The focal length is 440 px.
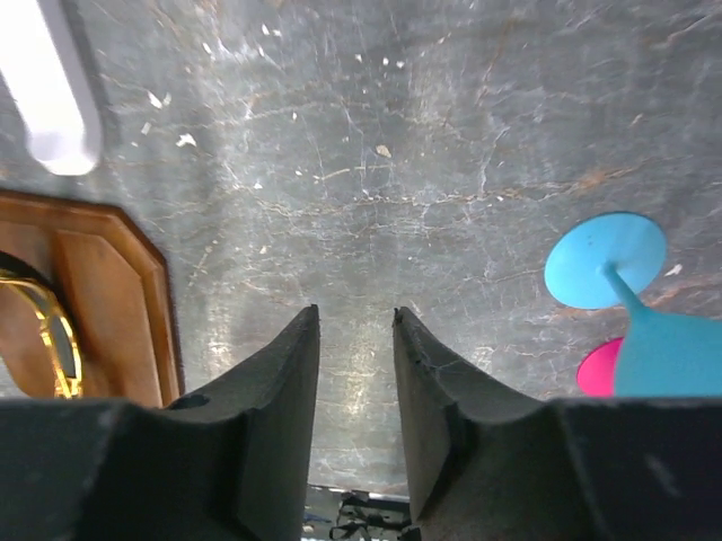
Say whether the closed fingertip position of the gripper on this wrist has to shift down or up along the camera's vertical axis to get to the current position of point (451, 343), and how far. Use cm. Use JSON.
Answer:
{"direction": "down", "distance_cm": 3.7}

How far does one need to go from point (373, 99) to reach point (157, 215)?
5.99 inches

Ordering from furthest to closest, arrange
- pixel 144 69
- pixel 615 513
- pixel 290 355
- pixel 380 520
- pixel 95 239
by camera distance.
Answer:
pixel 380 520 → pixel 95 239 → pixel 144 69 → pixel 290 355 → pixel 615 513

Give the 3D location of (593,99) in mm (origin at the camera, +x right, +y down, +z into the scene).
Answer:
(121, -90, 227)

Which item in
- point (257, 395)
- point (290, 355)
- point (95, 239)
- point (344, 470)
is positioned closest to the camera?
point (257, 395)

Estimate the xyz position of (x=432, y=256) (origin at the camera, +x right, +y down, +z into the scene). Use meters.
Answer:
(0.047, -0.010, 0.287)

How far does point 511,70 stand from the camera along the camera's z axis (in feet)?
0.72

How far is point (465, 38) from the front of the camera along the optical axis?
21.3cm

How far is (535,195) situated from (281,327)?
0.642 ft

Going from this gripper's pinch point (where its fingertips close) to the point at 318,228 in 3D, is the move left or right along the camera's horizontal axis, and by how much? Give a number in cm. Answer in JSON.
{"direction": "left", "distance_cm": 2.5}

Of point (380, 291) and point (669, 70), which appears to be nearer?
point (669, 70)

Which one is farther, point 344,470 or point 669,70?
point 344,470

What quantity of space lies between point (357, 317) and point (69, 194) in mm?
201

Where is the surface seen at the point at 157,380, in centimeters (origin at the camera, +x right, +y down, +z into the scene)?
(-16.1, 8.6, 34.6)

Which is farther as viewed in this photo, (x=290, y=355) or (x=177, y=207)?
(x=177, y=207)

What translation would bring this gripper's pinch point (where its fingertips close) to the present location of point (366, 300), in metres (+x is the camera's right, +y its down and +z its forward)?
(0.005, 0.003, 0.160)

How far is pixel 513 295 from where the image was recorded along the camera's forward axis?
0.30 m

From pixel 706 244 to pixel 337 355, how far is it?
25.9 centimetres

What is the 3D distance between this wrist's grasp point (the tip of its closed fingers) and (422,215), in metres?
0.14

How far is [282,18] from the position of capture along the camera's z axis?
0.689ft

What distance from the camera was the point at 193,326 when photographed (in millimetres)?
329

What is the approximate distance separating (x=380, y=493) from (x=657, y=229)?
0.36 metres

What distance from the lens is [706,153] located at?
24.1 centimetres

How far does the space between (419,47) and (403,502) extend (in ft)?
1.45

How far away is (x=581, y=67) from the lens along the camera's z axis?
218 mm

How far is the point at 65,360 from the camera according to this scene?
31.0cm

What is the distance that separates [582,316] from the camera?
0.31 meters
